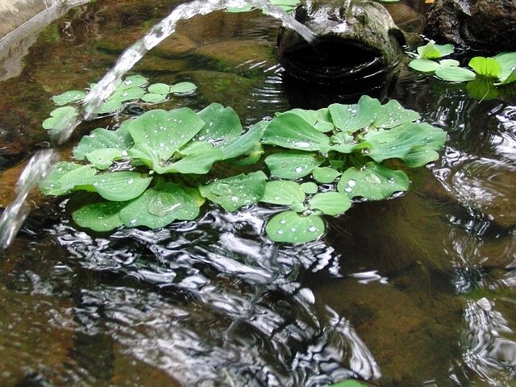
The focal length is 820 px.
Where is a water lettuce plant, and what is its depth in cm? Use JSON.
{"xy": [237, 169], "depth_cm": 76.9}
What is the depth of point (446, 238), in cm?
67.5
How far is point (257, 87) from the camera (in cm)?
95.7
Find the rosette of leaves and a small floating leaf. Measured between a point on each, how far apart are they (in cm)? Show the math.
Rosette of leaves: at (159, 168), depth ≈ 73.2 cm
Small floating leaf: at (372, 182), depth ≈ 72.7 cm
Offset across the image ≈ 19.1 cm
Depth offset = 73.2 − 72.7 = 0.5 cm
Distance = √(offset across the image² + depth offset²) = √(19.1² + 0.5²) = 19.1 cm
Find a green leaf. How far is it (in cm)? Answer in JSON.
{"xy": [401, 140], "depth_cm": 76.0}
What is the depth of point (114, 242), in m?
0.687
